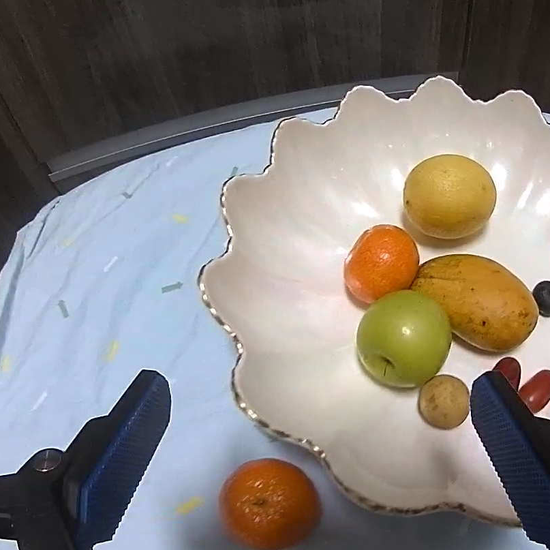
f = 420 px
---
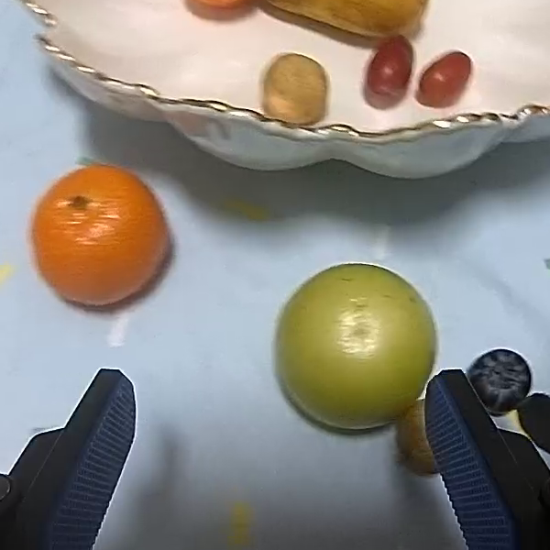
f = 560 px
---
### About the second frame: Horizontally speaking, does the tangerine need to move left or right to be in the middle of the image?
right

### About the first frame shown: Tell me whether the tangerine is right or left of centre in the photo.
right

